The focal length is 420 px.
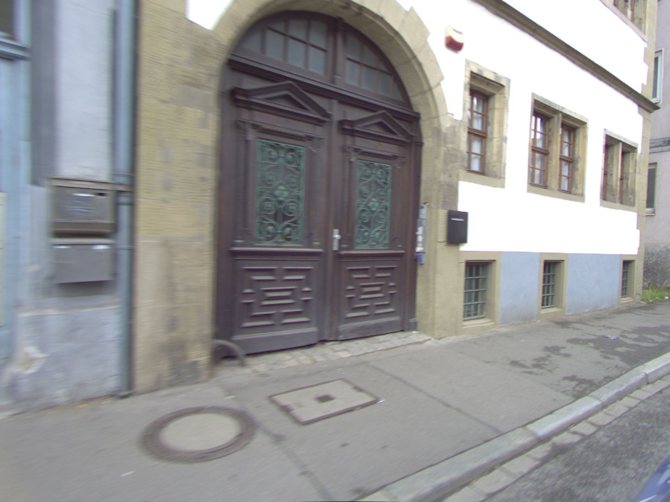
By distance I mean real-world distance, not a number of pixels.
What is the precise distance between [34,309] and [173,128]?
1636 mm

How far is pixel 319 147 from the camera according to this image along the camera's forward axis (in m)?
4.65

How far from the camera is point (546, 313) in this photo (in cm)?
712

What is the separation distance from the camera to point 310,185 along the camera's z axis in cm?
458

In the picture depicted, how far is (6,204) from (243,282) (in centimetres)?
194

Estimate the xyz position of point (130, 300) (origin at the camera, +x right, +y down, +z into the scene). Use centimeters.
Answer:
(-160, 37, 333)

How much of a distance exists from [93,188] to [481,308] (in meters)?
5.29

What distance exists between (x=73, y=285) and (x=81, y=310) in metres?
0.20

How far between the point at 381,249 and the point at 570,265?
4.46 m

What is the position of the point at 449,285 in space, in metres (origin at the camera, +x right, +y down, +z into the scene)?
(1.55, 0.44, 5.57)

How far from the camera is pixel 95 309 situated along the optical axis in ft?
10.6

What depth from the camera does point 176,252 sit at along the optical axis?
11.5 feet

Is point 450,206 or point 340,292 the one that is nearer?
point 340,292

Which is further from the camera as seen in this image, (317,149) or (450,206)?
(450,206)

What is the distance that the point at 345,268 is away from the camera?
195 inches

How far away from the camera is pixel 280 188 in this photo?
4.41 m

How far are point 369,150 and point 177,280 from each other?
8.94 feet

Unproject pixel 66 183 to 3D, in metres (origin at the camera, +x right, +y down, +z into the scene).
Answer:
(-1.91, -0.47, 3.04)

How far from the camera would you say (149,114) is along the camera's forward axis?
334 centimetres

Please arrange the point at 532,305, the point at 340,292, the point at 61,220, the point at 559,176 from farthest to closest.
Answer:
1. the point at 559,176
2. the point at 532,305
3. the point at 340,292
4. the point at 61,220

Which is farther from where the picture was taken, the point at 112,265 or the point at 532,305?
the point at 532,305

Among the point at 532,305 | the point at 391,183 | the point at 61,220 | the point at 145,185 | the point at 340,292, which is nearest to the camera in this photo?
the point at 61,220

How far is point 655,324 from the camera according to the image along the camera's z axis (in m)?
7.09
